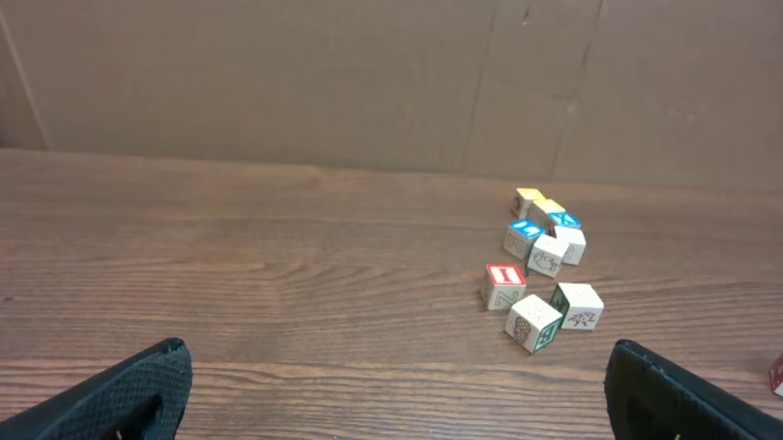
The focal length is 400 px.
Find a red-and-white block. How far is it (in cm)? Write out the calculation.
Location: (504, 286)
Endpoints: (503, 264), (503, 309)
Span in pixels = 309 - 264 = 45 px
Actual span ≈ 4.1 cm
Depth = focal length · actual span / span in pixels = 400 · 4.1 / 45 = 36.4 cm
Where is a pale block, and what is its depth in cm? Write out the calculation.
Location: (545, 262)
Endpoints: (541, 273), (553, 237)
Span in pixels = √((553 - 541)² + (273 - 237)²) = 38 px
Actual span ≈ 4.0 cm
Depth = focal length · actual span / span in pixels = 400 · 4.0 / 38 = 42.1 cm
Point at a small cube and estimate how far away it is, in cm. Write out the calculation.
Location: (534, 319)
Endpoints: (512, 307), (553, 339)
Span in pixels = √((553 - 512)² + (339 - 307)²) = 52 px
Actual span ≈ 4.4 cm
Depth = focal length · actual span / span in pixels = 400 · 4.4 / 52 = 33.8 cm
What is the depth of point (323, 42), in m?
0.532
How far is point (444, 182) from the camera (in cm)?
59.9
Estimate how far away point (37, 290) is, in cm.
33.2
